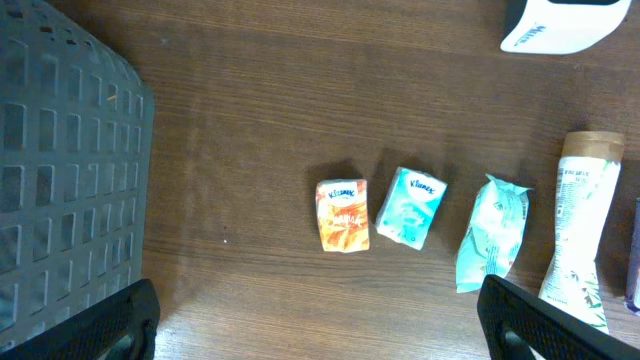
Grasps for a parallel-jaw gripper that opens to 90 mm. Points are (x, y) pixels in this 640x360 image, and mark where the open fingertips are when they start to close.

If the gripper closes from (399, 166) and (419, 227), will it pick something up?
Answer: No

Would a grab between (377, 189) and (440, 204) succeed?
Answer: Yes

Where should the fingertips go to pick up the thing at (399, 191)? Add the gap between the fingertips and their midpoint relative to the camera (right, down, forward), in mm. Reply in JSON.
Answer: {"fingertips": [[374, 193], [437, 216]], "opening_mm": 75, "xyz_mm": [94, 27, 362]}

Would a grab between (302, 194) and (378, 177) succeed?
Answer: Yes

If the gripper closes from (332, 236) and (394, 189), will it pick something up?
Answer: No

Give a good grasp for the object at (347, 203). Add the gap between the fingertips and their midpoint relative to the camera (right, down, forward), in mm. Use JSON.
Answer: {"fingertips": [[309, 201], [373, 198]], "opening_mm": 71, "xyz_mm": [22, 22, 365]}

